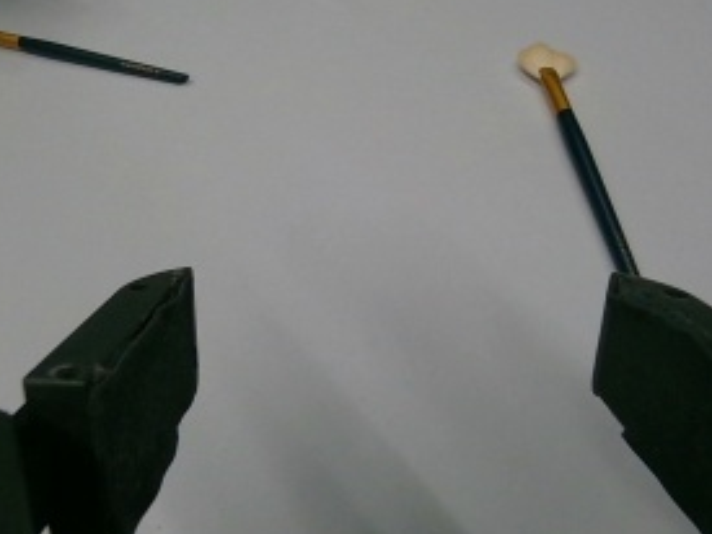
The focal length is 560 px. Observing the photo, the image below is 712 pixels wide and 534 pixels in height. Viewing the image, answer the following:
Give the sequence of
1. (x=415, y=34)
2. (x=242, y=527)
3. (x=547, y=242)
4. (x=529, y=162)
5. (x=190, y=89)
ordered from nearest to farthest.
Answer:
(x=242, y=527) < (x=547, y=242) < (x=529, y=162) < (x=190, y=89) < (x=415, y=34)

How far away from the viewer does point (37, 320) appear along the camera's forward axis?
7.26 inches

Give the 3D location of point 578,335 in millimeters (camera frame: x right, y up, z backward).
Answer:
(66, -20, -169)

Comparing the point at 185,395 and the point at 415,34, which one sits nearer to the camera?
the point at 185,395

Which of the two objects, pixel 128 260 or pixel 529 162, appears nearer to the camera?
pixel 128 260

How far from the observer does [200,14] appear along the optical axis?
1.077 feet

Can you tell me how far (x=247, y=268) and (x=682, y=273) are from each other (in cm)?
14.3

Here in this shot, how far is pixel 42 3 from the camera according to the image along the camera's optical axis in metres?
0.35

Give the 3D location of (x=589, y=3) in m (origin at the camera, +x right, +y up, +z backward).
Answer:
(0.128, 0.144, -0.308)

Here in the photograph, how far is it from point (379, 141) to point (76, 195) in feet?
0.41

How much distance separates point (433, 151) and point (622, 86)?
97 millimetres

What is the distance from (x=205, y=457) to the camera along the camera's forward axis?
151 mm

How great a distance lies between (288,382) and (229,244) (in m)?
0.06

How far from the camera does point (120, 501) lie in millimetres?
70

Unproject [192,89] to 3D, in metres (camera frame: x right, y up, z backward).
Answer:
(-0.080, 0.087, -0.274)

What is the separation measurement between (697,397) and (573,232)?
12.7 cm

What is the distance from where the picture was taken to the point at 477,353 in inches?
6.59

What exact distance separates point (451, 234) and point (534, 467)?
0.275 ft

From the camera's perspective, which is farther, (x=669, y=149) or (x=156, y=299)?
(x=669, y=149)

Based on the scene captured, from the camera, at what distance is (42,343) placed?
0.18 metres

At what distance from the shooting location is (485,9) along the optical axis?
0.31 meters

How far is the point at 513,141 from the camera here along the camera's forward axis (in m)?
0.23

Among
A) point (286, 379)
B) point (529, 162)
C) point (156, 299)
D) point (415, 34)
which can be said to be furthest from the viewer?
point (415, 34)
